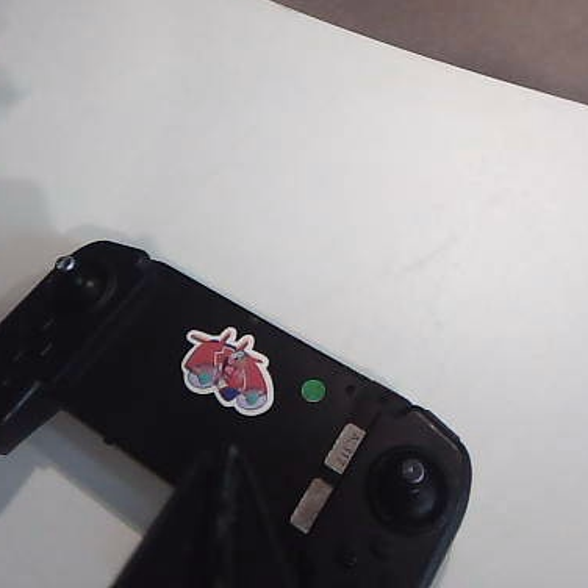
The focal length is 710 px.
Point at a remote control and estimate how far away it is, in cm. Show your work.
Position in the image: (119, 341)
Opposite edges: (3, 322), (458, 521)
Span in pixels = √((458 - 3)² + (521 - 322)²) = 497 px
Actual span ≈ 21.6 cm
Distance = focal length · actual span / span in pixels = 710 · 21.6 / 497 = 30.9 cm
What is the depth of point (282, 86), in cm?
42.3
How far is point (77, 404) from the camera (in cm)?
31.5
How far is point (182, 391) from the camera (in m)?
0.310
